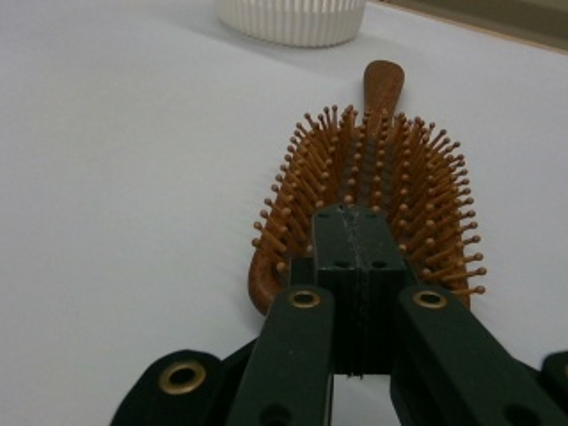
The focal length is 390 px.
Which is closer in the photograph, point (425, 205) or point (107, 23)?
point (425, 205)

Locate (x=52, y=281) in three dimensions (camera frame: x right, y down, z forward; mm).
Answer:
(-89, 27, 155)

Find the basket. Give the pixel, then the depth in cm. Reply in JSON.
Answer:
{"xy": [291, 20], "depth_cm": 32.2}

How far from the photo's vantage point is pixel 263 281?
12.9 cm

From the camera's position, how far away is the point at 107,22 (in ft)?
1.197

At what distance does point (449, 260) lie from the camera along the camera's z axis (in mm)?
128

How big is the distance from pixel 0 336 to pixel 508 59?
42.3 centimetres

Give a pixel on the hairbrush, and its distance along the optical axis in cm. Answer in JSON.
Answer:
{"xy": [380, 174], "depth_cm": 18.4}

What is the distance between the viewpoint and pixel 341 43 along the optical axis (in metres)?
0.357

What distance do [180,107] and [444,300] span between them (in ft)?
0.754

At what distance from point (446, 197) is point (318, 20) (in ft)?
0.763

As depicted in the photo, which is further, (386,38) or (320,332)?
(386,38)

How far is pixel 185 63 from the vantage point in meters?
0.309

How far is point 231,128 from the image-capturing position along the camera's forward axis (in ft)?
0.794

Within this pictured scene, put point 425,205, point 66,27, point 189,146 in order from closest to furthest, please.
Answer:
point 425,205 < point 189,146 < point 66,27

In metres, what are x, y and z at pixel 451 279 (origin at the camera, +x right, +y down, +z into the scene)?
(0.054, 0.022, 0.121)

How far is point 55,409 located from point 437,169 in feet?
0.554

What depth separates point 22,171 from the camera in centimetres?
20.4

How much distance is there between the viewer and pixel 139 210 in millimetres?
186
